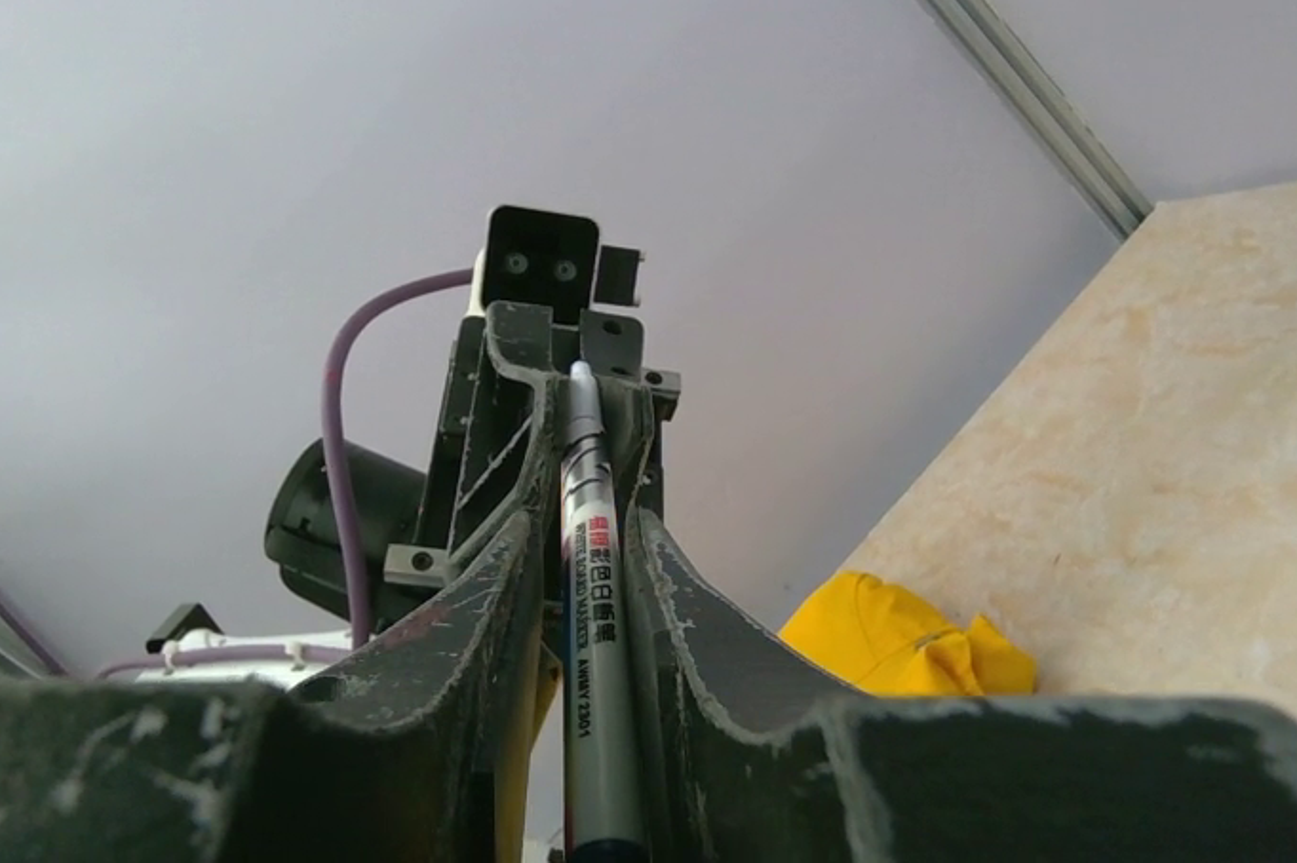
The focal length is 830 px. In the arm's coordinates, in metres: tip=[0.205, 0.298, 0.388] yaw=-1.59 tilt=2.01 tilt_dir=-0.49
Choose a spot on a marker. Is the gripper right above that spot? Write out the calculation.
Marker: pixel (603, 753)
Going straight down, the gripper lands at: (585, 525)
Offset right in the image ~ -0.006 m (measured in the arm's xy plane; from this camera angle, the point appears right of the landing spot)
Offset up in the image ~ -0.048 m
Image right, in the arm's axes = (cos(yaw), sin(yaw)) = (cos(-1.59), sin(-1.59)) = (-0.019, -1.000)
Image up, in the arm's axes = (-sin(yaw), cos(yaw)) = (1.000, -0.019)
Move = offset right * image right + offset up * image up = -0.006 * (-0.019, -1.000) + (-0.048) * (1.000, -0.019) = (-0.048, 0.007) m
Goal = tip + move = (0.205, 0.298) + (-0.048, 0.007) = (0.157, 0.305) m
Distance to move = sqrt((-0.048)**2 + 0.007**2) = 0.049 m
Lined up (within 0.02 m)? 0.049 >= 0.02, so no
